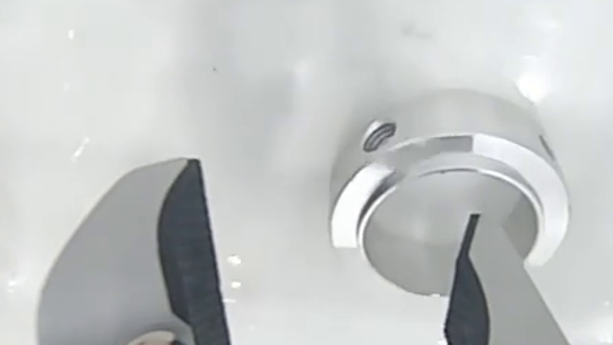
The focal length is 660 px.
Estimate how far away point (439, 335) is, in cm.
18.2
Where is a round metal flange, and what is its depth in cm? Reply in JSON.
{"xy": [446, 157], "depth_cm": 12.5}
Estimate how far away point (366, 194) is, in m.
0.13
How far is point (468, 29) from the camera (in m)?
0.12
